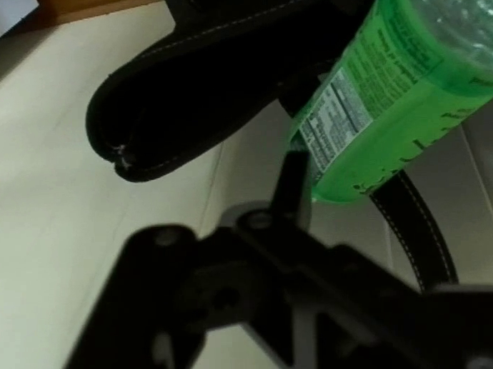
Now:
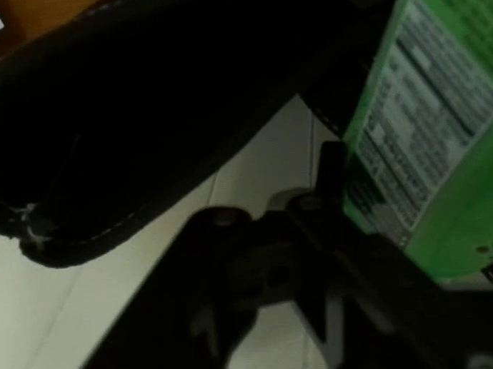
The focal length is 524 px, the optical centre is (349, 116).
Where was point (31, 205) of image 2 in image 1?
[122, 145]
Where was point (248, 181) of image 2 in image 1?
[248, 138]
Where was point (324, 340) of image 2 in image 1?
on the gripper
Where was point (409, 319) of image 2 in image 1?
on the gripper
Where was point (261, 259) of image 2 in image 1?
on the gripper
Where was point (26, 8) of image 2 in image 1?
out of view
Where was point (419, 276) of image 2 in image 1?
on the gripper
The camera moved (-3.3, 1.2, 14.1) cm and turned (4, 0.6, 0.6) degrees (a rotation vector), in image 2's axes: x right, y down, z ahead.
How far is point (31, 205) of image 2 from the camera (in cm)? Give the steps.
In image 1: (122, 145)
Lens distortion: small
With the camera's turn undone = (122, 145) rotated by (-4, -0.6, -0.6) degrees = (114, 185)
Parallax in x = 114 - 31 = 83 px
Pixels from centre = 114 - 349 = -235 px
Depth = (focal length * move right - pixels from centre * move ahead) / parallax = (524 * (-3.3) - (-235) * 14.1) / 83 = (-1729.2 - (-3313.5)) / 83 = 1584.3 / 83 = 19.1 cm
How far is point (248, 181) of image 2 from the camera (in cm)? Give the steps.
In image 1: (248, 138)
Lens distortion: small
With the camera's turn undone = (248, 138) rotated by (-4, -0.6, -0.6) degrees = (242, 176)
Parallax in x = 242 - 248 = -6 px, too small to triangulate
Depth by eye ≈ 42.9 cm
